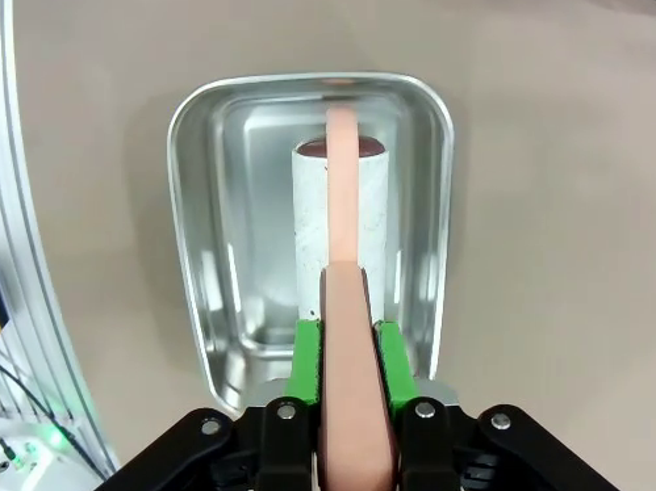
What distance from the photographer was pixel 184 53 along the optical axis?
23.9cm

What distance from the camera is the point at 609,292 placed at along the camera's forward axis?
0.302 m

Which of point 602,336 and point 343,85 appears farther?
point 602,336

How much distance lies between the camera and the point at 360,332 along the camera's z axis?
0.136 metres

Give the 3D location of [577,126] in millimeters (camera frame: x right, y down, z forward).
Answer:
(152, -73, 257)

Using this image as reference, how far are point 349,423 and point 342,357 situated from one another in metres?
0.024

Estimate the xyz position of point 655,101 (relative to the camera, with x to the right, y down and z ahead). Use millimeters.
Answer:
(213, -94, 249)

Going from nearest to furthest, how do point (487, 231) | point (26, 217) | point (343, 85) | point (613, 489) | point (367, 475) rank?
point (613, 489) < point (367, 475) < point (343, 85) < point (487, 231) < point (26, 217)

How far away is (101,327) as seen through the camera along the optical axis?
0.993 feet

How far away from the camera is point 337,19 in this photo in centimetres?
23.4

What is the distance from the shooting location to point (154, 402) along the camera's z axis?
0.328m

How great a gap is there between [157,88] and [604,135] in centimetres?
27.0

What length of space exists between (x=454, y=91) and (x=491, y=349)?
0.179m

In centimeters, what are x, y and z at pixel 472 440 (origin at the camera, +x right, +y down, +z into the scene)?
(3.2, 4.5, 9.9)

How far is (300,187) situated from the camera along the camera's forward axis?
195 millimetres

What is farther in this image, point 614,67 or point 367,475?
point 614,67

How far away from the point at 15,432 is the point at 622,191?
733mm

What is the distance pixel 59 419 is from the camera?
0.528 metres

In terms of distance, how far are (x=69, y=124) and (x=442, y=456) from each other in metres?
0.267

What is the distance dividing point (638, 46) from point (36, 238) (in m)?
0.549

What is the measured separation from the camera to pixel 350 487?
0.308 feet

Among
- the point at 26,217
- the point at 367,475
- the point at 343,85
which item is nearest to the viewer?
the point at 367,475

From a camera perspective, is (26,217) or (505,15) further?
(26,217)
